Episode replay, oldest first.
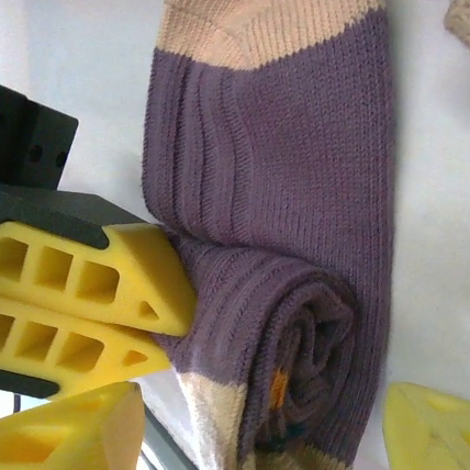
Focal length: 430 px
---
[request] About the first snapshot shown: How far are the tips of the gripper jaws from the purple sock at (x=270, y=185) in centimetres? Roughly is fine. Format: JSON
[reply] {"answer_cm": 6}
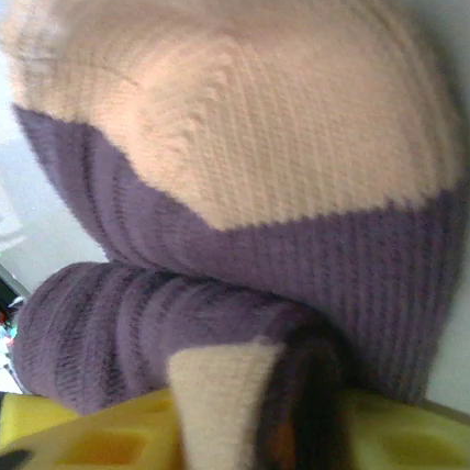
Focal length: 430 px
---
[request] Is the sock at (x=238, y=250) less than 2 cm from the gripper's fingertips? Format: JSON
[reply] {"answer": false}
